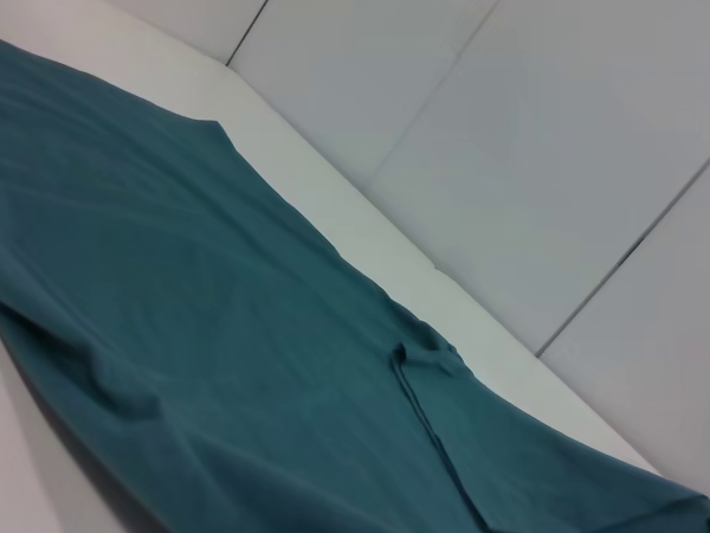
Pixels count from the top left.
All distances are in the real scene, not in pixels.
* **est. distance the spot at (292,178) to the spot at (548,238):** 359 mm.
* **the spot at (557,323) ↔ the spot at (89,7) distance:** 776 mm.
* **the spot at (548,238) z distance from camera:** 996 mm.
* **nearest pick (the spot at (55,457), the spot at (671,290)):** The spot at (55,457).
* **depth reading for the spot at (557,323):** 977 mm.
